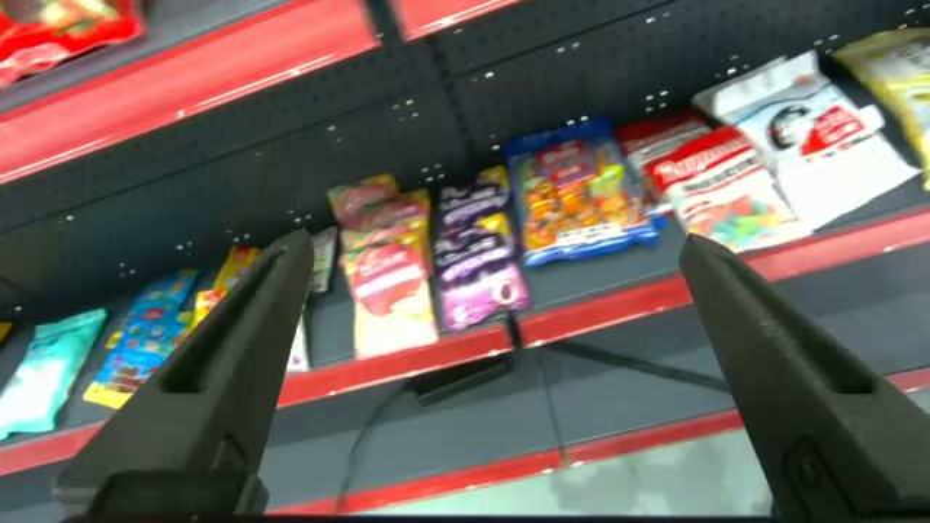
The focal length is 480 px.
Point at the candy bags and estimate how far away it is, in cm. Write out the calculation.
Location: (480, 259)
Endpoints: (434, 258), (519, 241)
Size in pixels = sqrt((519 - 434)^2 + (258 - 241)^2) = 87 px
Real size ≈ 11.8 cm
Distance from the camera = focal length * real size / size in pixels = 480 * 11.8 / 87 = 65.1 cm
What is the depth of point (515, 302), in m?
0.578
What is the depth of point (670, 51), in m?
0.642
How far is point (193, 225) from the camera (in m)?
0.770
